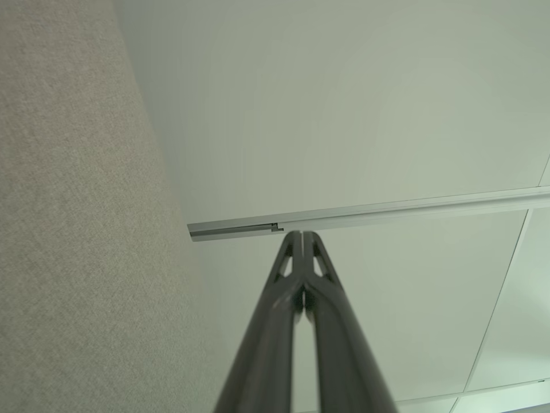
Say whether the spot at column 395, row 131 is located less than 29 centimeters from the camera that shot this. Answer in JSON. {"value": false}
Could you estimate how far the spot at column 4, row 283 is from the camera? Give it in centimetres. Answer in JSON. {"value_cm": 16.0}
From this vantage point, how far off is the spot at column 55, row 152? Give it in centimetres. Answer in JSON. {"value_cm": 21.0}
For this image, determine the depth of the spot at column 4, row 373. Give it in centimetres. Answer in JSON. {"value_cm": 15.0}
